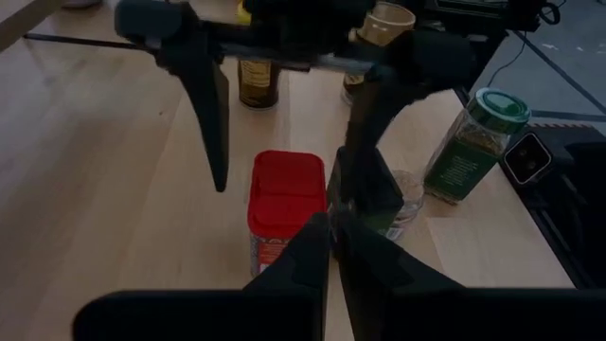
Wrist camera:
Quick one: depth of the tin @ column 284, row 203? No need to be exact. -> 186 millimetres.
What's the distance to the spot at pixel column 176, row 26 from the camera position? No need to be exact. -> 143 millimetres.
Estimate the camera's range to the spot at pixel column 472, row 67. No need to be exact. -> 160 millimetres.
Is the spot at pixel column 155, row 273 nearer the camera than the spot at pixel column 186, row 134, or is it the reverse? -> The spot at pixel column 155, row 273.
The spot at pixel column 589, row 95 — depth? No need to be exact. -> 2210 millimetres.
Straight-line distance, the tin @ column 284, row 203 to the spot at pixel column 589, row 95? No need to be exact. -> 2962 millimetres.
